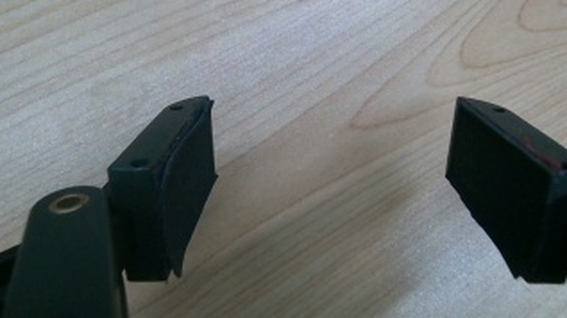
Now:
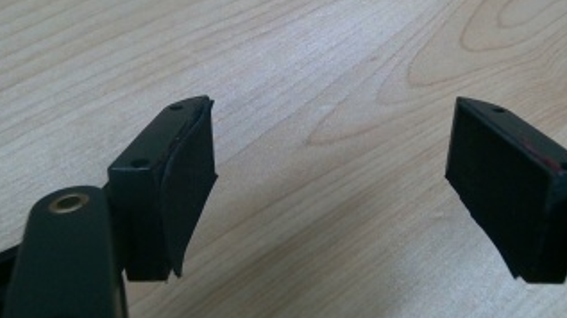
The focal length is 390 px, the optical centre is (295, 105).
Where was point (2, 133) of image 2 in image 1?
[6, 100]
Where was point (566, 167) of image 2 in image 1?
on the gripper
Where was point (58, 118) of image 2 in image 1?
[69, 87]
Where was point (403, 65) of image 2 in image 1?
[456, 43]
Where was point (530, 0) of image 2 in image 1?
out of view
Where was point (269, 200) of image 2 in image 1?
[308, 189]
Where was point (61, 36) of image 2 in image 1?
out of view
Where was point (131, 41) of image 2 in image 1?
[152, 2]
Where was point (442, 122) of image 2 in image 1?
hidden
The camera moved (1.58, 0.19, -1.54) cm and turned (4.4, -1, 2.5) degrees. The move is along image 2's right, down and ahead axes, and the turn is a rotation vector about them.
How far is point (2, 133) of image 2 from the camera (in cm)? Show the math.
In image 1: (6, 100)
Lens distortion: small
With the camera's turn undone = (6, 100) rotated by (-4.4, 1, -2.5) degrees = (16, 142)
Parallax in x = 16 - 2 = 14 px
Pixels from centre = 16 - 295 = -279 px
Depth = (focal length * move right - pixels from centre * move ahead) / parallax = (390 * 1.58 - (-279) * (-1.54)) / 14 = (616.2 - 429.66) / 14 = 186.54 / 14 = 13.3 cm
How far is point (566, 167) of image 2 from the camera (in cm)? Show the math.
In image 1: it moves with the camera, so can't triangulate
Depth by eye ~ 6.8 cm
